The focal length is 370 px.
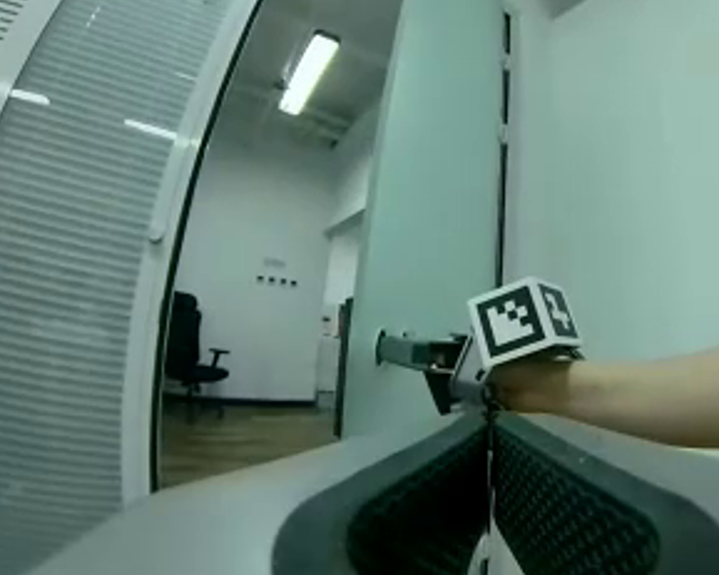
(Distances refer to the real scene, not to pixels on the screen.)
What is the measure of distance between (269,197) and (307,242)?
0.651 metres

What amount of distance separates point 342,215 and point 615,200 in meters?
3.251

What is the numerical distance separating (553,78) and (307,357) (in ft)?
12.236

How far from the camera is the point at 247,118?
166.27 inches

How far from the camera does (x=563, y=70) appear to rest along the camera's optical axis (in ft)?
3.942

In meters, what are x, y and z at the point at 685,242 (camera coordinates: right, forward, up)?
(0.839, 0.733, 0.096)

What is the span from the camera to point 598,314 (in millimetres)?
978

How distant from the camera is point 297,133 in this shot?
14.590ft

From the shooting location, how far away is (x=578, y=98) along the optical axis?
1117mm

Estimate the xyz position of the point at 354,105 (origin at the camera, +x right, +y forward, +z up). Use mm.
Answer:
(-140, 4032, 2024)

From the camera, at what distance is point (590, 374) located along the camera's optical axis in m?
0.286

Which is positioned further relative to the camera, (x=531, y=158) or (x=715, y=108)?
(x=531, y=158)

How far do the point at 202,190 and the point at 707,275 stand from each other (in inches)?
170.96

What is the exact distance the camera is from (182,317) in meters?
3.826

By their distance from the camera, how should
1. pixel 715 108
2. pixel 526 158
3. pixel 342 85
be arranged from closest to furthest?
pixel 715 108
pixel 526 158
pixel 342 85

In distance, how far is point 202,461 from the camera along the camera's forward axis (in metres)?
2.460

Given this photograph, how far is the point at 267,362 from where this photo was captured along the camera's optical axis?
13.656 ft

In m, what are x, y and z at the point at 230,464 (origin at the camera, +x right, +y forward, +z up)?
(-0.863, 2.446, -1.123)

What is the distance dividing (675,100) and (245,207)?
408.2 cm

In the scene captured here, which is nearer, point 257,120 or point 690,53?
point 690,53

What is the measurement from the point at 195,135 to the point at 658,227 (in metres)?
1.185

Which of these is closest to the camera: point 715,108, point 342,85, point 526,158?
point 715,108
